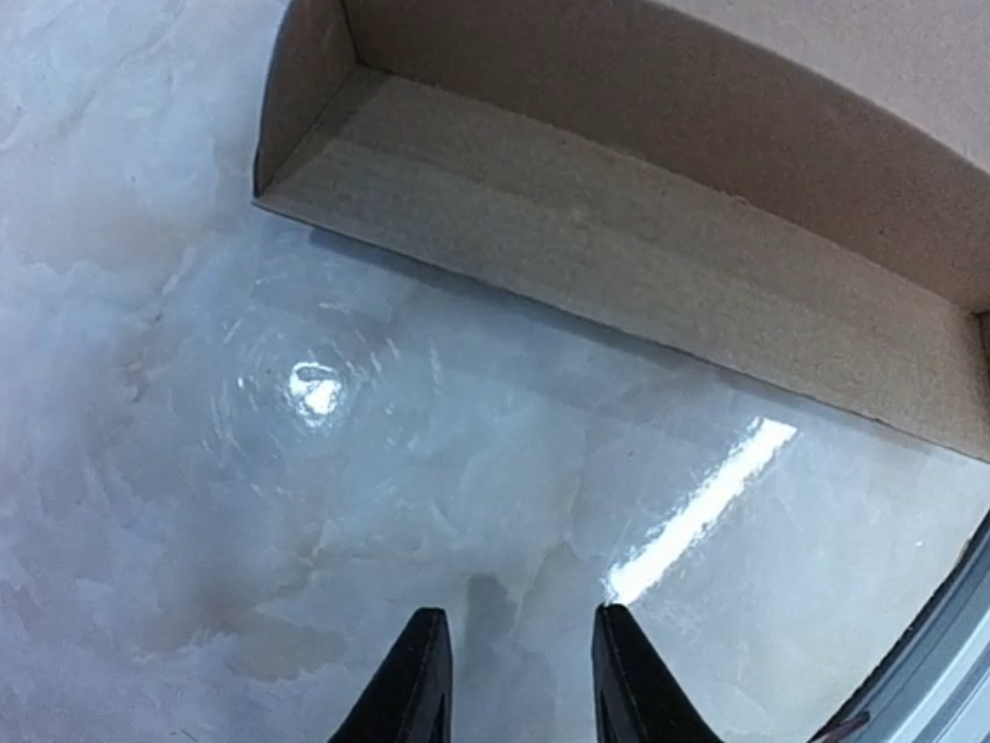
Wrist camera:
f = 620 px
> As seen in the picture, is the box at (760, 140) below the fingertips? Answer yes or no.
No.
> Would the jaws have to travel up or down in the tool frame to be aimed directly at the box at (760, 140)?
Move the gripper up.
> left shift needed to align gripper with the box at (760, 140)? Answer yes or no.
no
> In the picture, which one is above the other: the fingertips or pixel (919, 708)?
In the picture, the fingertips are above pixel (919, 708).
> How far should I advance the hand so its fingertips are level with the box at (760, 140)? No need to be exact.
2 inches or so.
